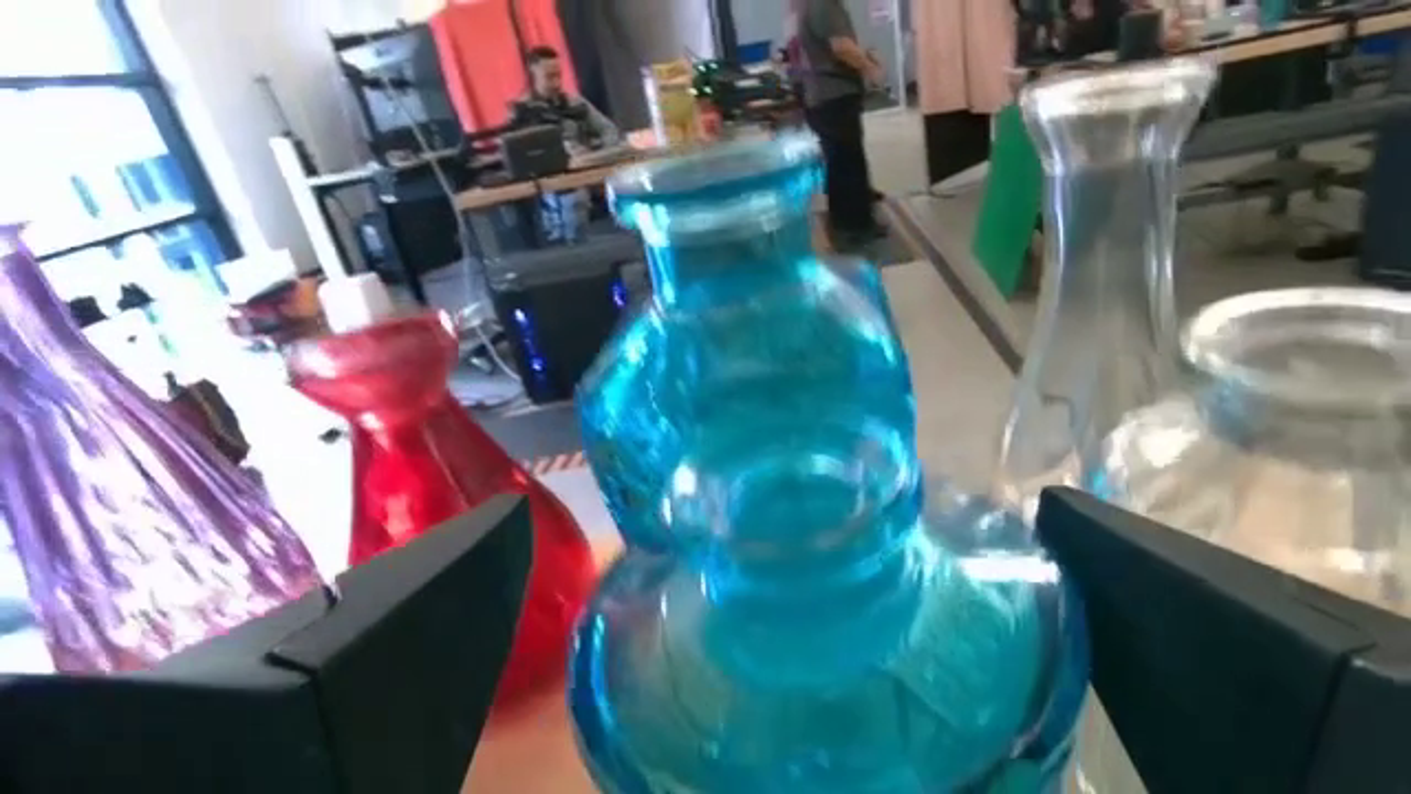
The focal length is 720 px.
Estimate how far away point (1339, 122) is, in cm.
262.1
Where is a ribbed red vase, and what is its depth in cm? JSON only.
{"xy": [433, 466], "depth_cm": 17.4}
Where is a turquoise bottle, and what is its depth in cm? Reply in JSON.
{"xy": [830, 647], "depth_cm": 8.2}
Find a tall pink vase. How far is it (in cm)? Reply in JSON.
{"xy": [164, 554], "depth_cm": 19.6}
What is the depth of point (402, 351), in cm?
16.9
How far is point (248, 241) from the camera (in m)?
4.597
